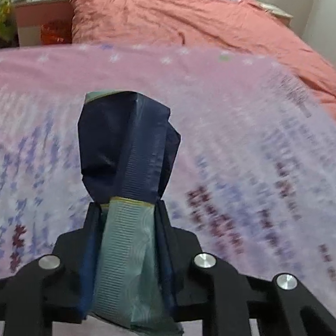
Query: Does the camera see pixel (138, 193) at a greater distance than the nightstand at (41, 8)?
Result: No.
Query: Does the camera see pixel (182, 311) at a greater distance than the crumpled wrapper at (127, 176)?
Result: No.
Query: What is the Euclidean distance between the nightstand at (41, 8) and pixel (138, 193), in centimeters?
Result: 194 centimeters.
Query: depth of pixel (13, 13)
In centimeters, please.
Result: 152 centimeters.
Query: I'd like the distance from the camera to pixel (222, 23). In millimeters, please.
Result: 1421 millimeters.
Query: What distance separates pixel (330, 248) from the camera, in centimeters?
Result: 22 centimeters.
